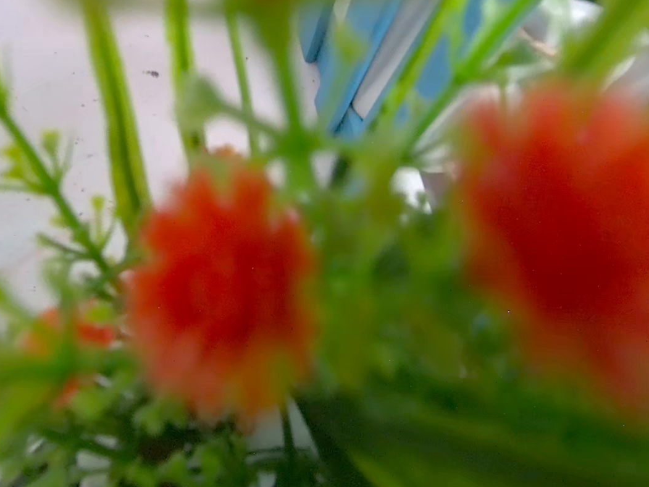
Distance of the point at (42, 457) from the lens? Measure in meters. 0.068 m
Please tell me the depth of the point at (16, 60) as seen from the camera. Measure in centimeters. 16.6 cm
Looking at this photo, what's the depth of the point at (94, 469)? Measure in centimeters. 8.2 cm
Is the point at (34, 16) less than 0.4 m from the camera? yes
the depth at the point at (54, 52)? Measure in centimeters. 17.2 cm
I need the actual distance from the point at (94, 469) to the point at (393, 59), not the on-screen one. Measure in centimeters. 13.5 cm
